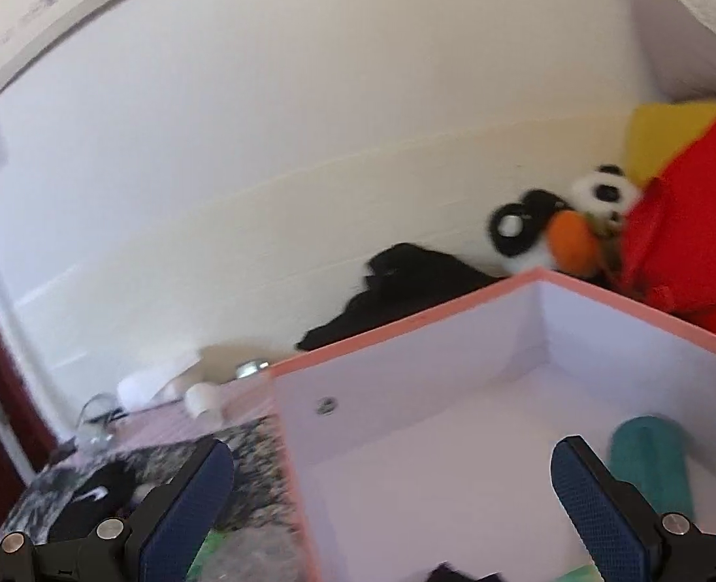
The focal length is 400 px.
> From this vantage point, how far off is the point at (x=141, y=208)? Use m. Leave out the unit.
0.676
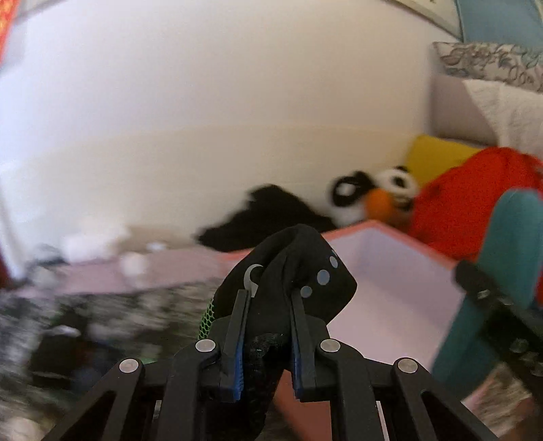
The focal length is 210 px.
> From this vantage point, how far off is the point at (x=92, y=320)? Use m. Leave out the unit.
0.287
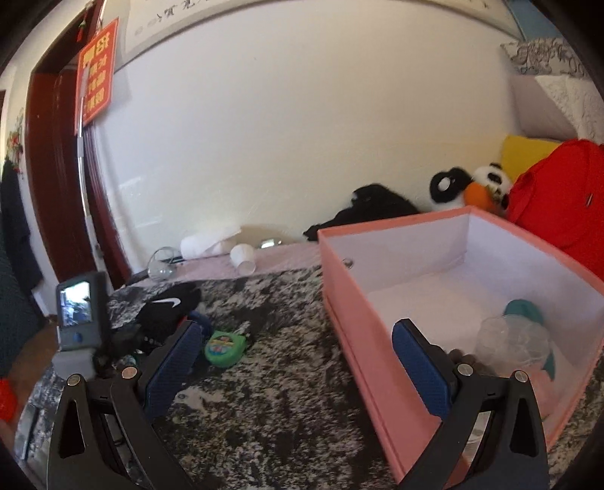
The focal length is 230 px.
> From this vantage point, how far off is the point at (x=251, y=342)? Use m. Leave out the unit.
0.324
